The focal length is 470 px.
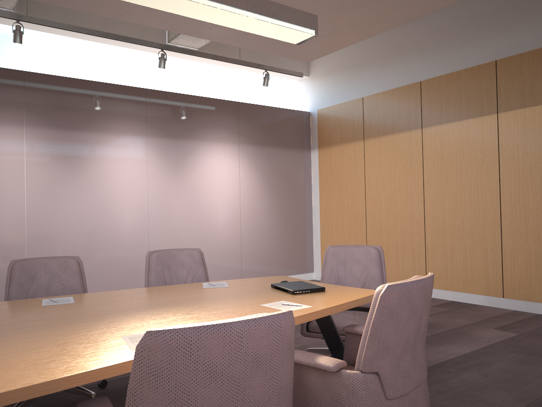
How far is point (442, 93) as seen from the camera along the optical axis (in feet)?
20.9

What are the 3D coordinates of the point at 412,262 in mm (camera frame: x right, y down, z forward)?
(2038, 853, 6782)

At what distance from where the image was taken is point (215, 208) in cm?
731

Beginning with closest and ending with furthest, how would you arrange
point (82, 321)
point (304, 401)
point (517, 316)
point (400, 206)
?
point (304, 401) → point (82, 321) → point (517, 316) → point (400, 206)

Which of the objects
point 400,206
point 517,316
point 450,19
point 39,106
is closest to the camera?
point 517,316

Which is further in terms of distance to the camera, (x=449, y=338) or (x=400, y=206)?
(x=400, y=206)

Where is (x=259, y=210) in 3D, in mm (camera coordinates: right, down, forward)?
(-198, 110, 7802)

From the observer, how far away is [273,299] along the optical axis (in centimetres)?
266

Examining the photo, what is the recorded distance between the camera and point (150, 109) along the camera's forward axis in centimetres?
672

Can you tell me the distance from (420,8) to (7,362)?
427 cm

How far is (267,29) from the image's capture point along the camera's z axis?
2971mm

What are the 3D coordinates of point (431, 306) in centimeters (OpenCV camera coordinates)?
(203, 130, 594)

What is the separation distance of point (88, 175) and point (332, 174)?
3.95 metres

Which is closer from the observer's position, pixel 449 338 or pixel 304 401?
pixel 304 401

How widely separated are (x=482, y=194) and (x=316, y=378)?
4.73 meters

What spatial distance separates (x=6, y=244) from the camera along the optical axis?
5587 mm

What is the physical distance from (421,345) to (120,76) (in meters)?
6.04

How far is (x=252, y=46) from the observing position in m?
5.25

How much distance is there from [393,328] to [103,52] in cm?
617

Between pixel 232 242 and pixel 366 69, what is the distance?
3.48 meters

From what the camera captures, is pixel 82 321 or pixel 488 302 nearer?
pixel 82 321

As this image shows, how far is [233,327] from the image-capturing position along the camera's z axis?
4.17 feet

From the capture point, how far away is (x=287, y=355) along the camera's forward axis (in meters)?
1.42
